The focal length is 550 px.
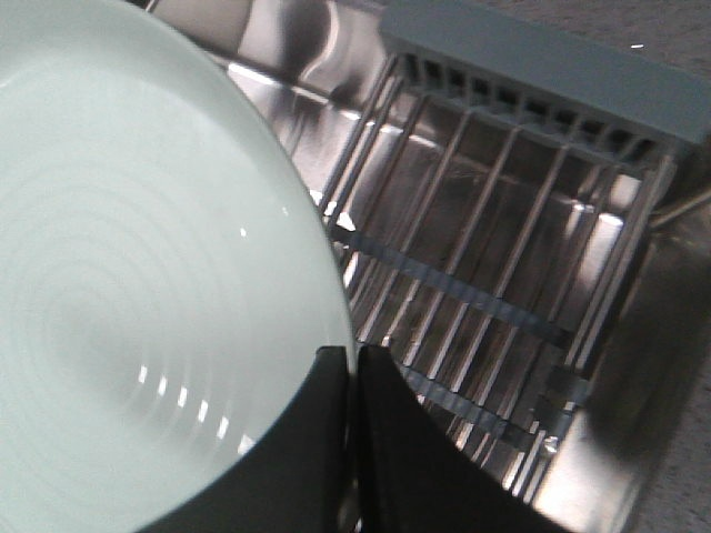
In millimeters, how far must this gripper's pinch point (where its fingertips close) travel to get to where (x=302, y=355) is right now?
20

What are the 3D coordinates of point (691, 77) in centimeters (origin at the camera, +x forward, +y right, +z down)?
(29.6, 18.3, -9.3)

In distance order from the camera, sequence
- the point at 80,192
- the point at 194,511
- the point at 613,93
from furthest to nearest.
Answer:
the point at 613,93 > the point at 80,192 > the point at 194,511

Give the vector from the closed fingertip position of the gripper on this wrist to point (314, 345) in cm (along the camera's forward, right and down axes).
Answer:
(1.3, -0.9, -0.7)

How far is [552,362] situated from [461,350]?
0.190 ft

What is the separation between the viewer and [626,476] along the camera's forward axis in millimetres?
286

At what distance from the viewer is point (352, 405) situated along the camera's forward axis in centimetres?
10.6

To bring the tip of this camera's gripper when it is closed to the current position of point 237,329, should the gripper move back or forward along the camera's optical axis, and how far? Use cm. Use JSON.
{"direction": "forward", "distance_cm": 2.3}

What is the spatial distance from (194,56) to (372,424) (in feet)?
0.29

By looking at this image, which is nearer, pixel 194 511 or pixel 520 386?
pixel 194 511

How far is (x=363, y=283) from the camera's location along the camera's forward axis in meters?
0.38

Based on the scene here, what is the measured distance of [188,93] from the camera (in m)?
0.14

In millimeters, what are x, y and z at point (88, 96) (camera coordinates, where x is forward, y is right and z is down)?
(152, -72, -42)

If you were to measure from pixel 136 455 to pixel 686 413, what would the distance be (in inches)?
10.17

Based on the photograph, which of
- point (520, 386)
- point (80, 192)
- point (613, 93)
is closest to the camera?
point (80, 192)

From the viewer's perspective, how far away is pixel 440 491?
0.220ft

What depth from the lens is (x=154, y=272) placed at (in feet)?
0.50

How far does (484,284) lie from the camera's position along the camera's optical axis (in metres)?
0.38

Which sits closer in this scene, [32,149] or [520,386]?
[32,149]

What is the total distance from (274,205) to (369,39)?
293 mm

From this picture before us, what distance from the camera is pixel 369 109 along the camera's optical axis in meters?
0.37

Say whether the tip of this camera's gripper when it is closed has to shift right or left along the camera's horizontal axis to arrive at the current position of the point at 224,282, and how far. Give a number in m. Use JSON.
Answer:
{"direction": "left", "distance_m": 0.033}

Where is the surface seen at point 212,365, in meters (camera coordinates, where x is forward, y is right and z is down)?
(0.147, -0.037, 0.031)

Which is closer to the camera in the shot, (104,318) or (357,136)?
(104,318)

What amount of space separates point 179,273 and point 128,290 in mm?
18

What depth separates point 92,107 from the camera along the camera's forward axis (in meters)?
0.15
